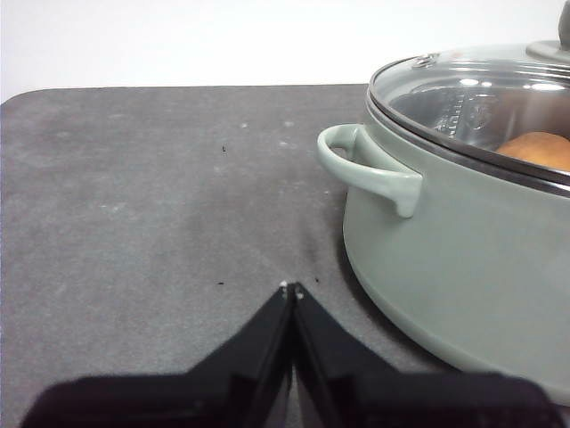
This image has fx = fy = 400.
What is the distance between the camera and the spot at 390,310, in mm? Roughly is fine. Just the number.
246
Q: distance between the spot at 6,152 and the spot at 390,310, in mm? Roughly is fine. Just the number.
489
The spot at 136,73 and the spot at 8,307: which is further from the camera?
spot at 136,73
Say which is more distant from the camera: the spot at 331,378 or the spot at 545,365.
spot at 545,365
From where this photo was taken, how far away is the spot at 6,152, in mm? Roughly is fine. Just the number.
488
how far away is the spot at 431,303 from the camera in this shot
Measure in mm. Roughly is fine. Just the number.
213
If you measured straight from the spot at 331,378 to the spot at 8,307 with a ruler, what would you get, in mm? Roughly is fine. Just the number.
289
